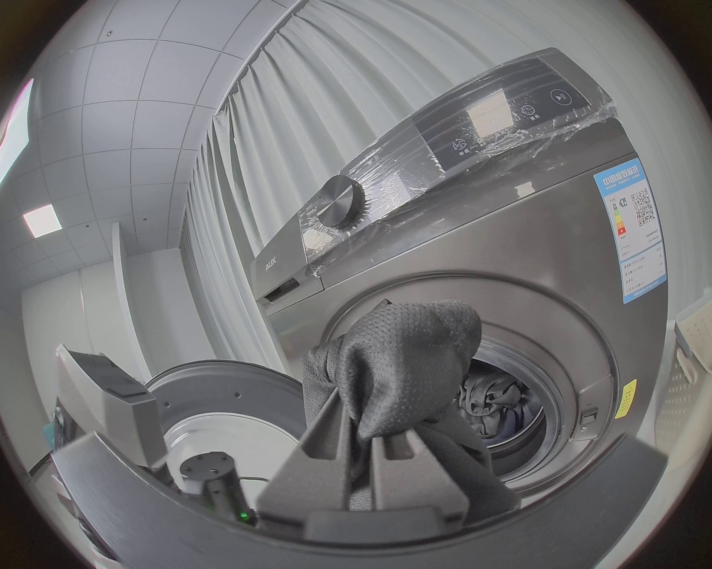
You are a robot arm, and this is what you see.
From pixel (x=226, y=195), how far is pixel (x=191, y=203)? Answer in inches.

about 58.9 in

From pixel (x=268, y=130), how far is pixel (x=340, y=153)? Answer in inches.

about 26.6 in

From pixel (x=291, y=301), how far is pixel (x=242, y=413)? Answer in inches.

about 8.3 in

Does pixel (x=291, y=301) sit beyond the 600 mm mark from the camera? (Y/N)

N

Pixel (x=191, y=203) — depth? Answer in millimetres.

about 2038 mm

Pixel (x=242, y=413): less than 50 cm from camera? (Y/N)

Y

